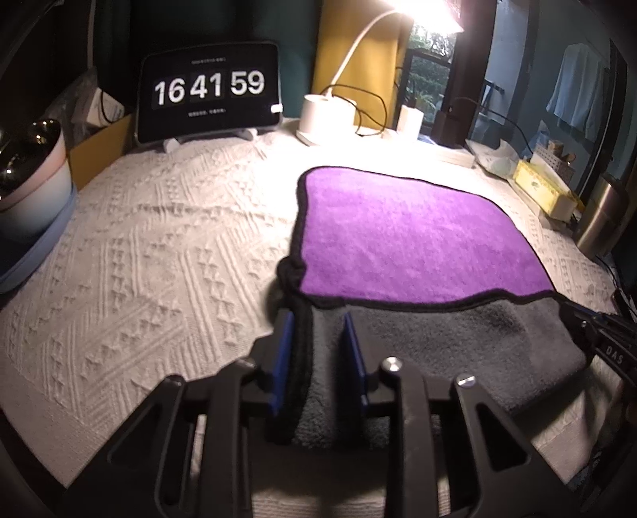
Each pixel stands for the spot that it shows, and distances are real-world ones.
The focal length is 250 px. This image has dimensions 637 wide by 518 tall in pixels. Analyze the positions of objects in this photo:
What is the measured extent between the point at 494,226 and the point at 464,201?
0.056m

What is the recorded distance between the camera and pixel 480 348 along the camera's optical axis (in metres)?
0.124

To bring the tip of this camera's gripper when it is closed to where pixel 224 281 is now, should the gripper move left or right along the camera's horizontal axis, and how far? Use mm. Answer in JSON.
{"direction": "left", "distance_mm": 64}

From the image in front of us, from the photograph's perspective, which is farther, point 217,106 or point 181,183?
point 217,106

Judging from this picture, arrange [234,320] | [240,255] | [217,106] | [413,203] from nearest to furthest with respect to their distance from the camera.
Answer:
[234,320], [240,255], [413,203], [217,106]

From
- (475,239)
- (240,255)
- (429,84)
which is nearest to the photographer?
(240,255)

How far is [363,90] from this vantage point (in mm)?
338

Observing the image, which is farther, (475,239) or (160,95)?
(160,95)

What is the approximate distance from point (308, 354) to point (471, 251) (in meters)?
0.192

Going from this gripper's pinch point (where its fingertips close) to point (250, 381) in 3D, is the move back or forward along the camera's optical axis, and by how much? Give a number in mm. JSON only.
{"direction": "back", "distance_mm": 60}

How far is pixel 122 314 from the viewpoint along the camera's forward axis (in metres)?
0.125

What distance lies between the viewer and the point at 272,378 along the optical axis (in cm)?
7.0

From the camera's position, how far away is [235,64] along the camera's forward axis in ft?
0.993

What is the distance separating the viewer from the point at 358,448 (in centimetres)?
8.2

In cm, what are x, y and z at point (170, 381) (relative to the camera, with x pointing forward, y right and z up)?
(6.3, -4.9, -4.1)

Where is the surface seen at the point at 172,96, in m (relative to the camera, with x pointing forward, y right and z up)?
(0.282, -0.238, 0.264)

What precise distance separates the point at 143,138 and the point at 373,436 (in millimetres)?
457

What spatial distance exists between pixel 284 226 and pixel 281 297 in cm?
7.5

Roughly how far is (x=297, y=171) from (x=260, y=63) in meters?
0.249

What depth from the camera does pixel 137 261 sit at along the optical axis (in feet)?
0.515

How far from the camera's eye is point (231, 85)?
0.315m

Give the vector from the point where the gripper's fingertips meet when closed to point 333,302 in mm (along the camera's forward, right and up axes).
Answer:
(16, 10, 7)

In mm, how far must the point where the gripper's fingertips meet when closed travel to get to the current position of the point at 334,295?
29

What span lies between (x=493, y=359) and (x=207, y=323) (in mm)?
181

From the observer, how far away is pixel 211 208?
0.693ft

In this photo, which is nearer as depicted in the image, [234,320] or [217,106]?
[234,320]

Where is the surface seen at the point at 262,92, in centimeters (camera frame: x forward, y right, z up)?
(33.7, -9.2, 27.9)
